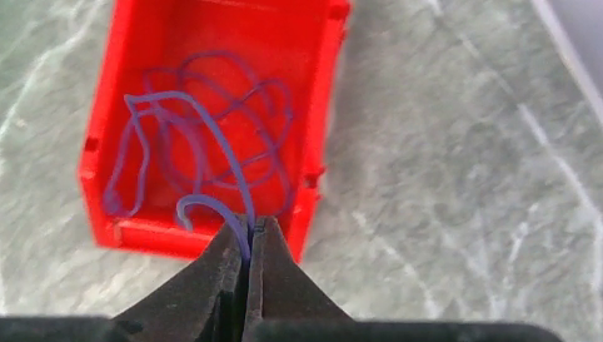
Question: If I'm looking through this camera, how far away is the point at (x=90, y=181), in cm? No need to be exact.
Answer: 27 centimeters.

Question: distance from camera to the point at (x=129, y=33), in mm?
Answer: 279 millimeters.

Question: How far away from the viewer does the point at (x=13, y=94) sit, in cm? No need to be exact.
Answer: 35 centimeters.

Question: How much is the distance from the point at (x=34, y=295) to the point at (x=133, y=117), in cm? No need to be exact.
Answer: 14 centimeters.

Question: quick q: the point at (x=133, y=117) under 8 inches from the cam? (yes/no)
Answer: No.

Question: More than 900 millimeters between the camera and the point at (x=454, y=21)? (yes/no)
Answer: No.

